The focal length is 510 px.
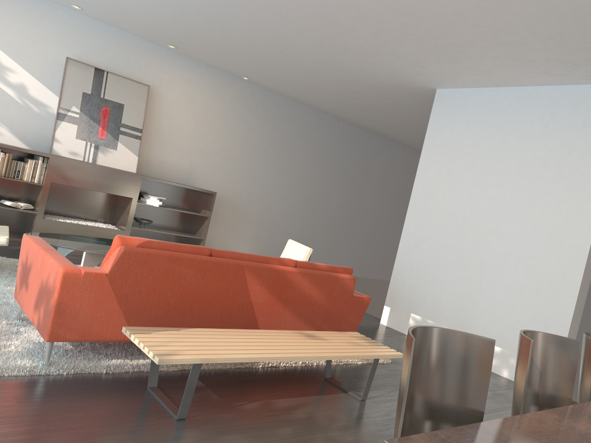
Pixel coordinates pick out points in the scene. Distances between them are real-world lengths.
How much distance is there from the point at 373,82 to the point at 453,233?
2.39 metres

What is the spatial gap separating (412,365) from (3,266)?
453 cm

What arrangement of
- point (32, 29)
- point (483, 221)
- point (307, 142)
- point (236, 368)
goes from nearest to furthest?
1. point (236, 368)
2. point (483, 221)
3. point (32, 29)
4. point (307, 142)

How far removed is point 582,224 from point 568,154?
0.75 m

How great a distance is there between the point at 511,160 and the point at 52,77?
5.99 m

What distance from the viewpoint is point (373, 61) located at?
241 inches

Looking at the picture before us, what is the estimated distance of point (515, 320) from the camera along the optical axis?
5403 mm

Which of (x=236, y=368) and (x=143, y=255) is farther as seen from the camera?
(x=236, y=368)

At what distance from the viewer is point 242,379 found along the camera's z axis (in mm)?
3545

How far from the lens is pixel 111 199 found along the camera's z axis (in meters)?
7.07

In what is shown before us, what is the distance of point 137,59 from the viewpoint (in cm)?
764

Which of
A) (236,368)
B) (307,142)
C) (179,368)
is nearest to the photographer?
(179,368)

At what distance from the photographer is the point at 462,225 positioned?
19.9 ft

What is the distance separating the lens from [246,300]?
3628mm

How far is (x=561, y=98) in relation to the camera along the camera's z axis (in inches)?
213

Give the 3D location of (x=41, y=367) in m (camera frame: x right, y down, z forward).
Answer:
(-1.44, 0.85, 2.90)

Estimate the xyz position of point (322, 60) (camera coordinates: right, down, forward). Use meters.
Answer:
(0.35, -2.01, 6.57)

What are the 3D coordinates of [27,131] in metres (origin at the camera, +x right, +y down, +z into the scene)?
(-3.61, -1.16, 6.89)

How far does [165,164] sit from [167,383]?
5.51 meters

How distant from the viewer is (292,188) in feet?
32.5

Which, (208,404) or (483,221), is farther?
(483,221)

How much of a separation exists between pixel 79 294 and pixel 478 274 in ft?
14.4

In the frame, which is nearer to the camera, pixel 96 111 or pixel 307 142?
pixel 96 111
